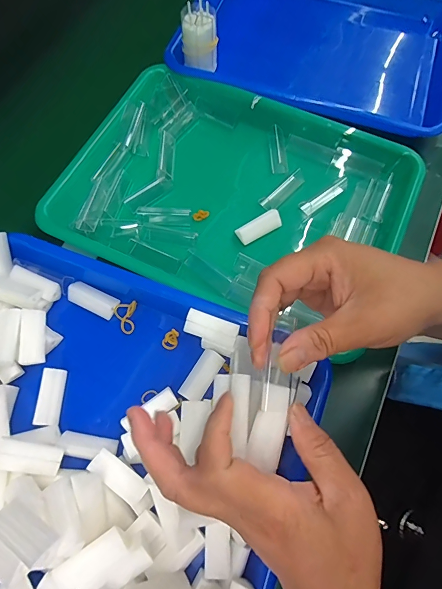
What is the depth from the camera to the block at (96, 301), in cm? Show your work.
Edge pixels: (67, 288), (114, 311)
True size across the view ≈ 4.8 cm
Size in pixels = sqrt((114 - 67)^2 + (311 - 288)^2) = 52 px
Focal length ≈ 360 px
Distance from the camera = focal length * true size / size in pixels = 360 * 4.8 / 52 = 33.2 cm
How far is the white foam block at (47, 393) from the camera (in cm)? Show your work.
Edge pixels: (55, 368), (45, 426)
True size across the view ≈ 4.9 cm
Size in pixels = sqrt((55 - 45)^2 + (426 - 368)^2) = 59 px
Distance from the camera = focal length * true size / size in pixels = 360 * 4.9 / 59 = 29.9 cm
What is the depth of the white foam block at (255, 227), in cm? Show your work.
Edge pixels: (238, 238), (279, 216)
True size across the view ≈ 4.8 cm
Size in pixels = sqrt((279 - 238)^2 + (238 - 216)^2) = 47 px
Distance from the camera = focal length * true size / size in pixels = 360 * 4.8 / 47 = 36.8 cm
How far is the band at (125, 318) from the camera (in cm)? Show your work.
Edge pixels: (132, 300), (128, 335)
True size across the view ≈ 3.2 cm
Size in pixels = sqrt((132 - 128)^2 + (335 - 300)^2) = 35 px
Distance from the camera = focal length * true size / size in pixels = 360 * 3.2 / 35 = 32.9 cm
